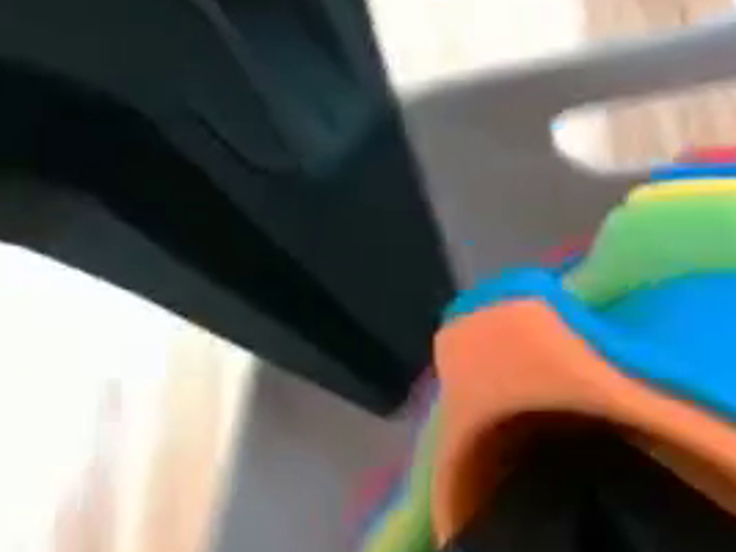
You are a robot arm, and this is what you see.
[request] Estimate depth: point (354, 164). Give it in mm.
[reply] ~109 millimetres
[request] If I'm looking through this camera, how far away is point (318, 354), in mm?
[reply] ~125 millimetres
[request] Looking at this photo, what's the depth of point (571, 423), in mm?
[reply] ~94 millimetres
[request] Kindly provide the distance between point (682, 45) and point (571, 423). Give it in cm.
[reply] ~6.9 centimetres
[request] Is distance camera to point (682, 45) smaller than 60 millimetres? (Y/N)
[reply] N
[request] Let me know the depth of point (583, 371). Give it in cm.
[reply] ~8.2 centimetres
